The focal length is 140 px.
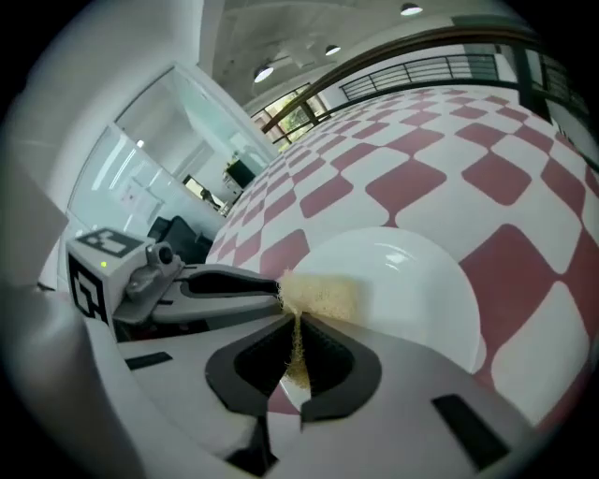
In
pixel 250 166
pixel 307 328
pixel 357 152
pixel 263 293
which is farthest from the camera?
pixel 250 166

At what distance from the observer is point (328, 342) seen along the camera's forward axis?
70 millimetres

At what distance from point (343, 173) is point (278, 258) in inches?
6.61

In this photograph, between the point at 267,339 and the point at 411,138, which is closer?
the point at 267,339

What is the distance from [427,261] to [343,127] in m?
0.469

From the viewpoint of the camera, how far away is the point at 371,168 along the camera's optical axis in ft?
0.577

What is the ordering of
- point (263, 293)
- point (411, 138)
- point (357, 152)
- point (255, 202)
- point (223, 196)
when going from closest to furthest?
point (263, 293) → point (411, 138) → point (357, 152) → point (255, 202) → point (223, 196)

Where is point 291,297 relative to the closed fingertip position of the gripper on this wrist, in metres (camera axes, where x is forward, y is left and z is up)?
(0.017, 0.000, 0.003)

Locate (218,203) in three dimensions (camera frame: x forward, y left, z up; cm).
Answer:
(335.8, 215.1, 103.3)

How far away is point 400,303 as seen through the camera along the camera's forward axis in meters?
0.078

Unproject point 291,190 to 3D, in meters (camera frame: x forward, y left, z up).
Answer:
(0.289, 0.017, 0.111)

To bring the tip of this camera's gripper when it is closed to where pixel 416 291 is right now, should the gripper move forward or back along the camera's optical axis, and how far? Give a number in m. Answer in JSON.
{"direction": "back", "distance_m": 0.032}

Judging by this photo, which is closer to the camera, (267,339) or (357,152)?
(267,339)

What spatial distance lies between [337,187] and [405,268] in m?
0.151

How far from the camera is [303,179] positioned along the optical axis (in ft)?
0.933

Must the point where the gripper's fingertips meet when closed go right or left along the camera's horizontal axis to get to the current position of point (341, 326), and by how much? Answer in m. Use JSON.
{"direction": "right", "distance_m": 0.035}

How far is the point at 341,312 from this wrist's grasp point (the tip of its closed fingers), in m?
0.043

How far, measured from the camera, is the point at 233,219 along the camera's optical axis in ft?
1.478

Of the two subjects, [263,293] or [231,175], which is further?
[231,175]

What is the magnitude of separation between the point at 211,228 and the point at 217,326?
1.605 meters

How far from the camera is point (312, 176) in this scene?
0.882ft

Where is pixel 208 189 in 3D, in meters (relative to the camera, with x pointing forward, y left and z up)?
(3.118, 2.349, 1.362)

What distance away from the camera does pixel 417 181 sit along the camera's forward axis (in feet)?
0.391

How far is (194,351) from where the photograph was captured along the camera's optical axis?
0.139 feet

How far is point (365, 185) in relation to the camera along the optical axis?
0.538 feet

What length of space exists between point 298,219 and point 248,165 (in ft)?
7.850

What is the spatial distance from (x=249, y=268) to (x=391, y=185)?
23.0 centimetres
